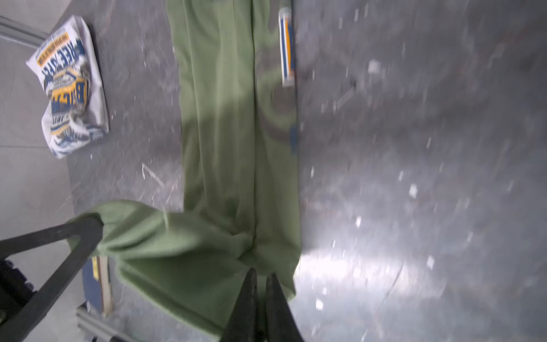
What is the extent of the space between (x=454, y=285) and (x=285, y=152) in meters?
0.174

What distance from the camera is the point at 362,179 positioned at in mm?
177

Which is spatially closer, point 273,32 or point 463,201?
point 463,201

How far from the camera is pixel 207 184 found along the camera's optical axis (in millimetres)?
227

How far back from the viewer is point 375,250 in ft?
0.581

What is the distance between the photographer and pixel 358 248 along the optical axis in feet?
0.602

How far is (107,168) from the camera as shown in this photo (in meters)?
0.402

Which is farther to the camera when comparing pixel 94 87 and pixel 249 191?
pixel 94 87

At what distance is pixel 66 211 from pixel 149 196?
0.432 metres

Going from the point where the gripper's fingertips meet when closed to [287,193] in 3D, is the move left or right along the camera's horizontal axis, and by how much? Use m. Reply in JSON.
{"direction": "right", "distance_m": 0.027}

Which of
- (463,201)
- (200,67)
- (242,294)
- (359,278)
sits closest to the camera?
(242,294)

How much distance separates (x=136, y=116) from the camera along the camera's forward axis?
1.109 ft

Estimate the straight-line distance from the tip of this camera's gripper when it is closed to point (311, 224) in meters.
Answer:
0.121

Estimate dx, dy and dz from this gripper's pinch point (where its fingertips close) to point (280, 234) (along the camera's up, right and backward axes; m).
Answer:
(-0.012, 0.019, -0.105)

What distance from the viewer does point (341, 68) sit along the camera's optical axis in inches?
7.04

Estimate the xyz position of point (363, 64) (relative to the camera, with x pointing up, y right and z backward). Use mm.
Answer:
(89, 89, -170)

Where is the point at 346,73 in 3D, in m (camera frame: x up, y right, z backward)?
(0.084, 0.078, -0.177)

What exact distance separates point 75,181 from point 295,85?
1.961ft

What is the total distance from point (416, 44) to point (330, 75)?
0.066m

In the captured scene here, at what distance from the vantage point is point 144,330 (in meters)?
0.383

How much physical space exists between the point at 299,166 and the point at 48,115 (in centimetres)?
58.5

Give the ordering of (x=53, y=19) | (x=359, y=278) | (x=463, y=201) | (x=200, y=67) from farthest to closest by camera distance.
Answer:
(x=53, y=19) > (x=200, y=67) > (x=359, y=278) > (x=463, y=201)

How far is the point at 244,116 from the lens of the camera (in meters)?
0.212

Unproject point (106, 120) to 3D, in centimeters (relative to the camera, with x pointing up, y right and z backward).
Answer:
(9.4, -31.1, -38.1)

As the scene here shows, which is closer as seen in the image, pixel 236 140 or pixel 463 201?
pixel 463 201

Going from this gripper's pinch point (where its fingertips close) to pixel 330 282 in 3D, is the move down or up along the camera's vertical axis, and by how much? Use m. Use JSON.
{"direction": "down", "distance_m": 0.058}
